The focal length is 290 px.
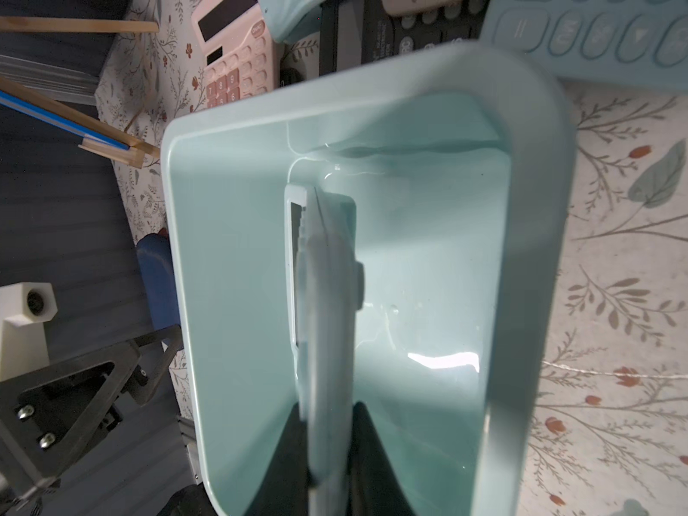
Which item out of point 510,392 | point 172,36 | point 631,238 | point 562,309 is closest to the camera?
point 510,392

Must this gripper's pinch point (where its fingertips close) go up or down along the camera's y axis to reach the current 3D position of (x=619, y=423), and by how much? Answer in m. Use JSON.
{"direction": "down", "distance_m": 0.051}

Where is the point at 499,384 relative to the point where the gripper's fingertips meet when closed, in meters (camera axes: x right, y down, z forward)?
(0.049, -0.014, -0.007)

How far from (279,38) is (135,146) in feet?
0.844

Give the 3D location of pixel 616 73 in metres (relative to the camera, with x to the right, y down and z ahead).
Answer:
(0.132, -0.083, 0.144)

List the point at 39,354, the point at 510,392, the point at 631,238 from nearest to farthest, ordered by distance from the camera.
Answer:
the point at 510,392 → the point at 631,238 → the point at 39,354

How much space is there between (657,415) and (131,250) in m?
0.827

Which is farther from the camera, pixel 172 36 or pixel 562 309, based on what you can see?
pixel 172 36

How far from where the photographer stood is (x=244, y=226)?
0.232 meters

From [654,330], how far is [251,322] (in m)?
0.274

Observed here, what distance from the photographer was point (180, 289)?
20.1 centimetres

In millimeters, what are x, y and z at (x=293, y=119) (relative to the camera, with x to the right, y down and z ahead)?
(-21, -52, 116)

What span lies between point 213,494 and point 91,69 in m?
0.784

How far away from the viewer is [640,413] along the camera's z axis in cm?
18.8

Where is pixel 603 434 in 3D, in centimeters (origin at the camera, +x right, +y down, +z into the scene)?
(17.3, 11.0, 20.2)

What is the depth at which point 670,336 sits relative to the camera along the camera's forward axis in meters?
0.174

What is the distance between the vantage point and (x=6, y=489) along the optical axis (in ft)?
0.610

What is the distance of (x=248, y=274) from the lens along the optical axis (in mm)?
243

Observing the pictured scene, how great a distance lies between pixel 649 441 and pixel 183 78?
58.7 cm

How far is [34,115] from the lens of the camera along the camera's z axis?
0.947 feet

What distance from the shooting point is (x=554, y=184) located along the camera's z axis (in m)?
0.073

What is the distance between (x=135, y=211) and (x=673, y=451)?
0.796 m

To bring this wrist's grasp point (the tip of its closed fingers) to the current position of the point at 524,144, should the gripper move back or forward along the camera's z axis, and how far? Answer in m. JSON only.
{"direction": "back", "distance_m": 0.022}

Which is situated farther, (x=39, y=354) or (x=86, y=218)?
(x=86, y=218)

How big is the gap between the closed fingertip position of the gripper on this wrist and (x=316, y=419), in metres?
0.028

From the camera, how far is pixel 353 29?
0.214 metres

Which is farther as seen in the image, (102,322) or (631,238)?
(102,322)
